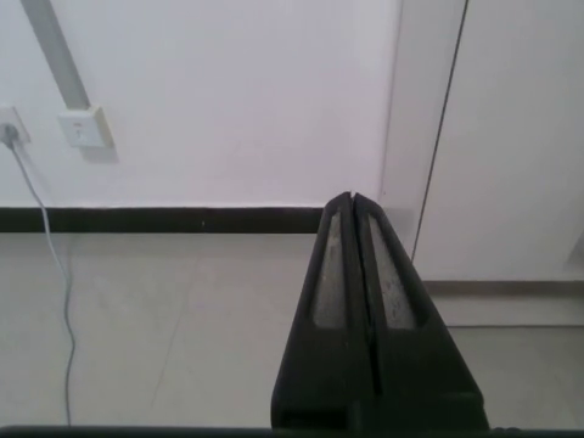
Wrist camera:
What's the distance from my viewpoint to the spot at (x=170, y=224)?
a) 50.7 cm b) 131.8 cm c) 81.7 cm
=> c
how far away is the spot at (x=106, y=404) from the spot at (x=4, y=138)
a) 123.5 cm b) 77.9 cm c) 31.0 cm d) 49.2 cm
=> d
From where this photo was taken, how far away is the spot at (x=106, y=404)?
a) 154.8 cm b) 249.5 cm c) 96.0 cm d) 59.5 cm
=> d
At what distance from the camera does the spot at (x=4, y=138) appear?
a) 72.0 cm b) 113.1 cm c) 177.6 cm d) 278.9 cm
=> a
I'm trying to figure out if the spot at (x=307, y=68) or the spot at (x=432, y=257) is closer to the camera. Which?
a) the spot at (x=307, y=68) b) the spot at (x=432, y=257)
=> b
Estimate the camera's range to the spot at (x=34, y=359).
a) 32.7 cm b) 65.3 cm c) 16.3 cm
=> b
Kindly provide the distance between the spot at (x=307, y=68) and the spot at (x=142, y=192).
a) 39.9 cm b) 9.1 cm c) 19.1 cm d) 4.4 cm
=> a
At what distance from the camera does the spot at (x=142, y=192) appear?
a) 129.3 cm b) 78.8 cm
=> b
